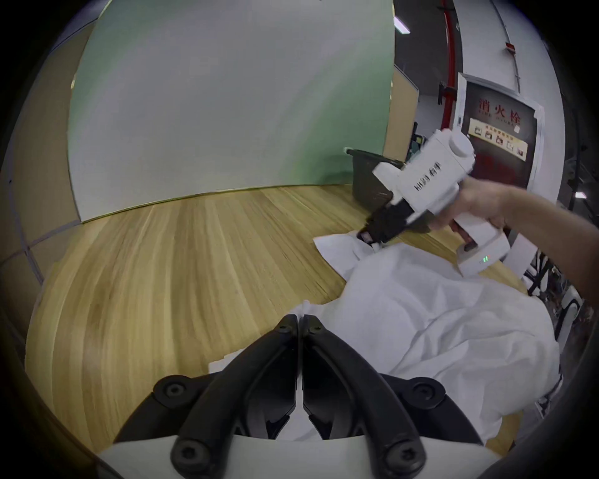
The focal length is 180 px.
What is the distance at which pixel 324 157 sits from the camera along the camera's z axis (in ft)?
1.872

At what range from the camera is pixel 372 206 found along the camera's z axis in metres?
0.442

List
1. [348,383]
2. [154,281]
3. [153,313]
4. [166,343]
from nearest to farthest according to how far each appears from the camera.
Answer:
[348,383]
[166,343]
[153,313]
[154,281]

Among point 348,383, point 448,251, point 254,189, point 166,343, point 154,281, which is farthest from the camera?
point 254,189

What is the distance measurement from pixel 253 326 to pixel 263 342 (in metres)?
0.101

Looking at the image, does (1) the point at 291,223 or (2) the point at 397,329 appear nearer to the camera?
(2) the point at 397,329

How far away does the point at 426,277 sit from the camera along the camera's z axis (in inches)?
8.61

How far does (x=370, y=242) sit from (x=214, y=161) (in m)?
0.419

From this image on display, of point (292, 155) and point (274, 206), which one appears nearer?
point (274, 206)

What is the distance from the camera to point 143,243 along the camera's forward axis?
0.236 m

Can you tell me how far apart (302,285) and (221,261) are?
119 mm

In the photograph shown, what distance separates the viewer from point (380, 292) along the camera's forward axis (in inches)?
7.89

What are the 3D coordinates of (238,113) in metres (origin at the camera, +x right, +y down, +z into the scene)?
(-0.158, -0.327, 0.365)

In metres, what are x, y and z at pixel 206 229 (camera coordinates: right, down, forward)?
(-0.172, -0.019, 0.297)

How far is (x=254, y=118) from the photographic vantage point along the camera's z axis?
1.287ft

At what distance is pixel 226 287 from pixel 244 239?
0.106 metres

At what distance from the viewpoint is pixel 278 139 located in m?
0.459

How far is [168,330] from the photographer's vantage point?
0.441 feet

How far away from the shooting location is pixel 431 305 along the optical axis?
18.7 cm

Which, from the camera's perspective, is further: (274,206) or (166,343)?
(274,206)

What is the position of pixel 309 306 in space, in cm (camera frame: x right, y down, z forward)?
(1.1, 7.3, 18.9)

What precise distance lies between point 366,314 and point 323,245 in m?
0.133

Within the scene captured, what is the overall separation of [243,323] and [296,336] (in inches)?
3.93
